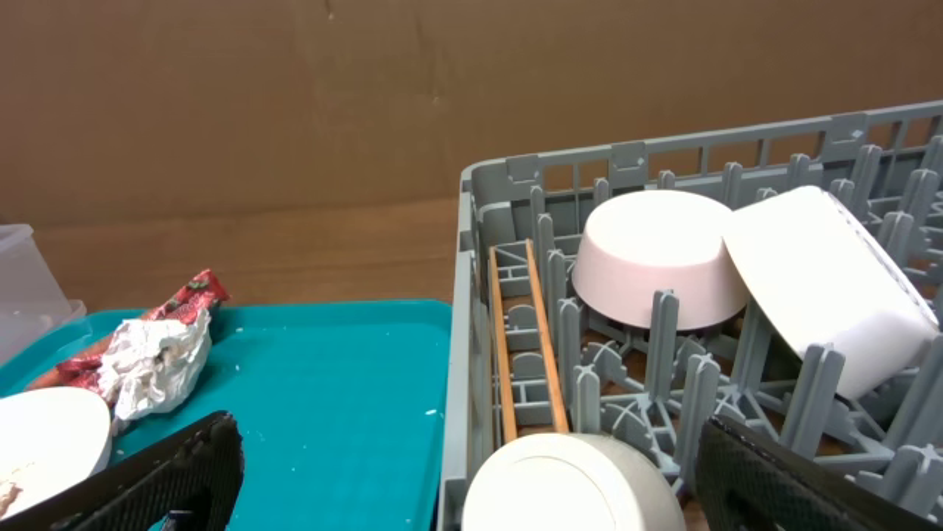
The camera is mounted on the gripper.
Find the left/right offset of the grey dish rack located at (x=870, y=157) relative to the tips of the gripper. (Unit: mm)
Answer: right by 321
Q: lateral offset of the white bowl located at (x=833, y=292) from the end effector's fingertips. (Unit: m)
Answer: right by 0.167
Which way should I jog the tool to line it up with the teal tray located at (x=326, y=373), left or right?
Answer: left
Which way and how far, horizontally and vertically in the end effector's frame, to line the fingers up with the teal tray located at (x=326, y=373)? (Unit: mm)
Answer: left by 110 and down by 159
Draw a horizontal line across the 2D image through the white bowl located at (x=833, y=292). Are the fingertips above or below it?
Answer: below
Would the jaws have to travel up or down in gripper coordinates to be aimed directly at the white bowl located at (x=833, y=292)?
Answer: down
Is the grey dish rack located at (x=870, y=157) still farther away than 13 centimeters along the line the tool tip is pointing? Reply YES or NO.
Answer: YES
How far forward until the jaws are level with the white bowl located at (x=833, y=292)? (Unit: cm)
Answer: 12.1
